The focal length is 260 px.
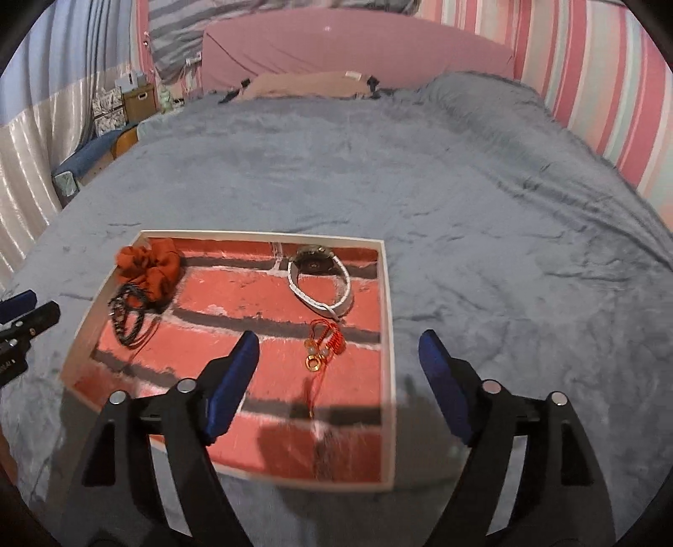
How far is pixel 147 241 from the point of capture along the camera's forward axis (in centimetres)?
29.8

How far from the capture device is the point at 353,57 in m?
1.12

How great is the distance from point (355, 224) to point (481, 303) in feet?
0.64

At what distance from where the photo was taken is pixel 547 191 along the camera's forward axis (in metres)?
0.41

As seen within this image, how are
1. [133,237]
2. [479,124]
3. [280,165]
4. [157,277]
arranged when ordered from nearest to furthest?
[157,277] → [133,237] → [280,165] → [479,124]

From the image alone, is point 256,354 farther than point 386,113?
No

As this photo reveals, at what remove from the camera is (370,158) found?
51.5 cm

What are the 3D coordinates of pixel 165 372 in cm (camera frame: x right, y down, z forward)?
(-16.5, 10.0, 19.6)

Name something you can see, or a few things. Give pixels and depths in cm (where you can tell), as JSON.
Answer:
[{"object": "gold ring", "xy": [313, 362]}, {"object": "white-strap watch", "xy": [320, 282], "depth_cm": 28.1}, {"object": "black cord bracelet", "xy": [128, 316]}, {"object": "brick-pattern floor", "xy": [236, 337]}, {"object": "orange scrunchie", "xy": [149, 269], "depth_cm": 24.0}]

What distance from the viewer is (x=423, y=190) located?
0.43m

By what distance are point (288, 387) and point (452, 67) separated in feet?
5.58

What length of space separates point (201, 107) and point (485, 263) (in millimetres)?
1339

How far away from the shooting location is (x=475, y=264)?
312 mm

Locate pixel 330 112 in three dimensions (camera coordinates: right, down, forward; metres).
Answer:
(-0.021, -0.532, 0.781)

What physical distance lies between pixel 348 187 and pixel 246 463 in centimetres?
40.8

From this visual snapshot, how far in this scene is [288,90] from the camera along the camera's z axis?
1072 mm

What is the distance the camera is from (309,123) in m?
0.68

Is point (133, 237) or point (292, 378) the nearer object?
point (292, 378)
